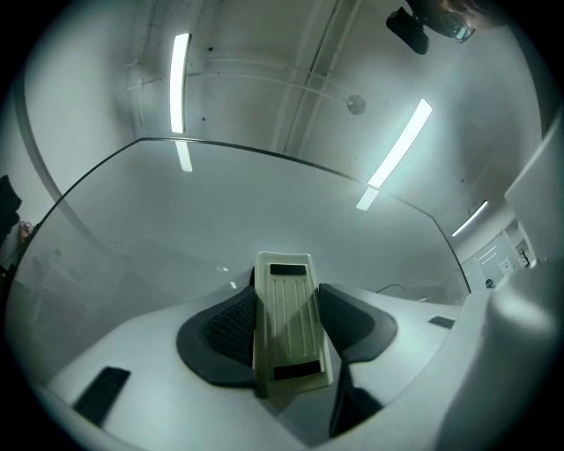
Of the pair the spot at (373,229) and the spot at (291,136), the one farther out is the spot at (291,136).
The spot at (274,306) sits 0.09 m from the camera.
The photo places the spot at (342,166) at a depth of 2.19 m.
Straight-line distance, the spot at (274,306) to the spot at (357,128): 2.46 m.
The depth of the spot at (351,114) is 1.51 m.
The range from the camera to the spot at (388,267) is 0.17 m.
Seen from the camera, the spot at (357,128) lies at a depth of 1.64 m.
